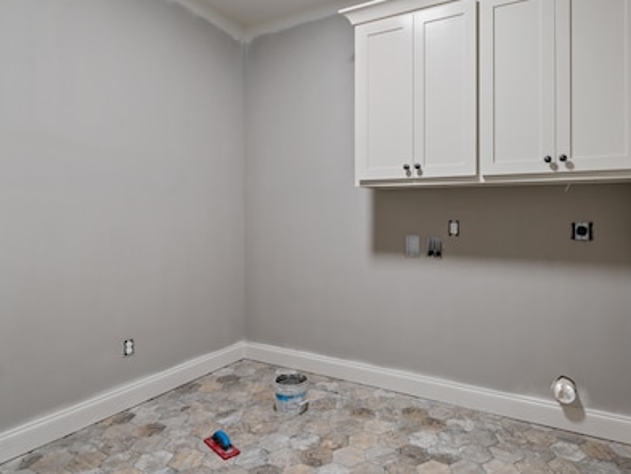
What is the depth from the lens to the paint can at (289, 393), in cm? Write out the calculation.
Edges: (291, 371), (291, 415)
Real span across the view: about 26.6 cm
Span in the image = 415 - 371 = 44 px
Focal length: about 440 px
Distance = focal length * real span / span in the image = 440 * 26.6 / 44 = 266.0 cm
